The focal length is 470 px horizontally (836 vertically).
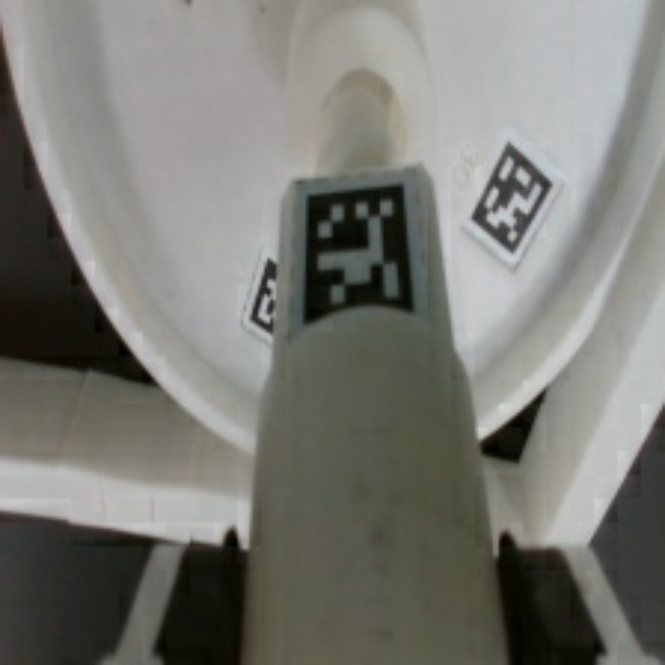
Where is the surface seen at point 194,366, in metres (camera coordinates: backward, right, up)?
(-0.189, -0.058, -0.009)

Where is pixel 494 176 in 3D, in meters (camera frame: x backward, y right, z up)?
(-0.163, 0.054, 0.029)

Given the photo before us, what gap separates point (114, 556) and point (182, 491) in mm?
93

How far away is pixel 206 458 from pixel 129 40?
9.8 cm

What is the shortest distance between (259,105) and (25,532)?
0.652 ft

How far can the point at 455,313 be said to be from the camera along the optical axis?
187 millimetres

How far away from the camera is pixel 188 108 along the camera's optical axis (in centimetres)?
15.4

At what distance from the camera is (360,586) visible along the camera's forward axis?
0.062 metres

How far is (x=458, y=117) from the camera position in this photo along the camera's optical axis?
155 millimetres

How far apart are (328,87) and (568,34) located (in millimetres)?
80

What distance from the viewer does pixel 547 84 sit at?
0.492 feet

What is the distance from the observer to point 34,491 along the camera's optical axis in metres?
0.189

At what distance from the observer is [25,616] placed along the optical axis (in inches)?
11.06

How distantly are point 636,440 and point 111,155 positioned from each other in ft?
0.650

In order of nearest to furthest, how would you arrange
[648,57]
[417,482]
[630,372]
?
[417,482], [648,57], [630,372]

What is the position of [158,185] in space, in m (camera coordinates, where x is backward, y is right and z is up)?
(-0.165, -0.063, 0.028)

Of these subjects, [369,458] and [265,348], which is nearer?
[369,458]

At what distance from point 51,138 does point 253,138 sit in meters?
0.062

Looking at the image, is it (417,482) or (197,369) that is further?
(197,369)

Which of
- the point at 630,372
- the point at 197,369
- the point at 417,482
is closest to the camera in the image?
the point at 417,482

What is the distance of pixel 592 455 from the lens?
181 millimetres

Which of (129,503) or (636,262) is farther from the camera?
(129,503)

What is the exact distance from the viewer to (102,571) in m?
0.263
